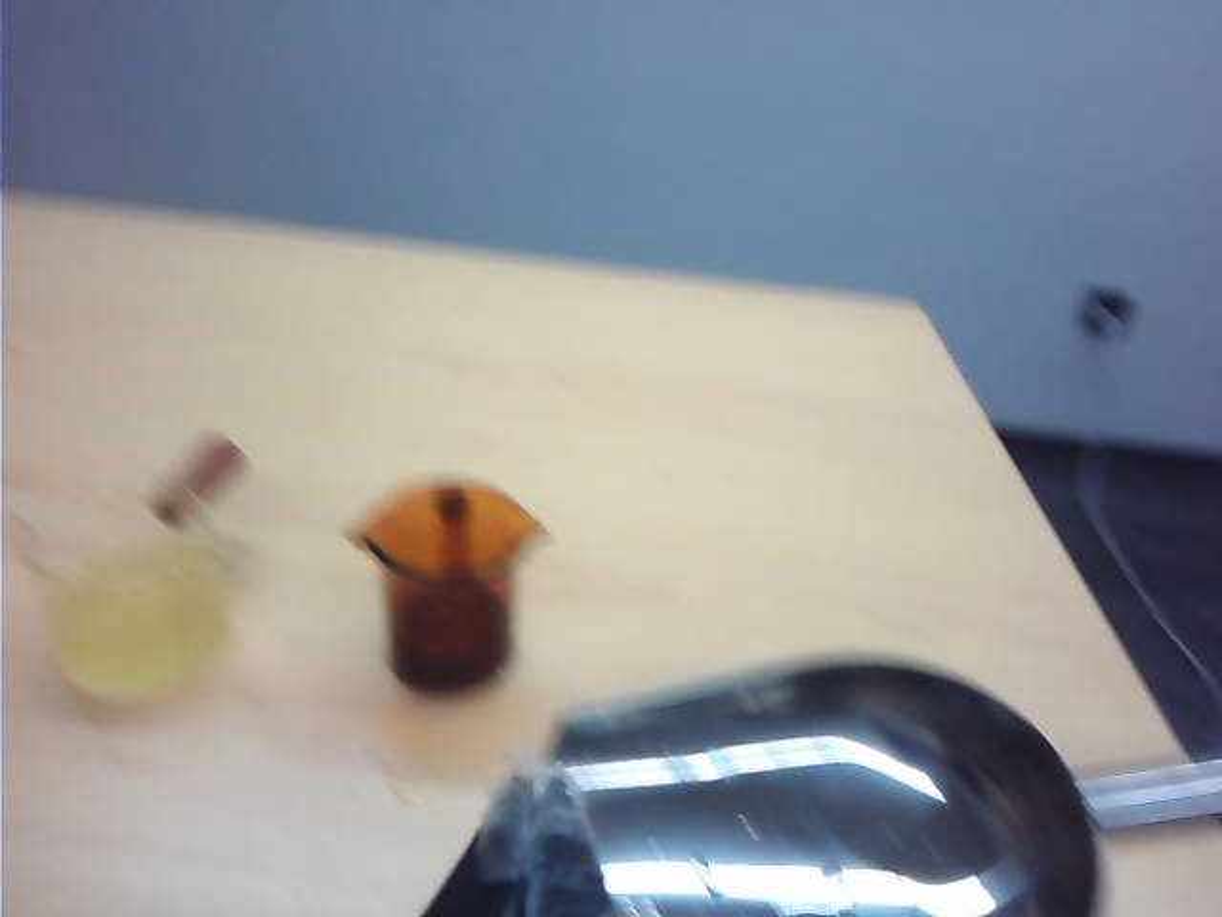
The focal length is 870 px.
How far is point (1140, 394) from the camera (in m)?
1.928
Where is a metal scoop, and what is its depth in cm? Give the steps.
Pixel: (841, 801)
Edges: (508, 788), (1079, 788)
Apparent size = 1079 - 508 = 571 px
True size ≈ 18.0 cm
Depth = focal length · true size / apparent size = 870 · 18.0 / 571 = 27.4 cm
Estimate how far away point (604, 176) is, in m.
1.627
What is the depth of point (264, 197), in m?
1.641
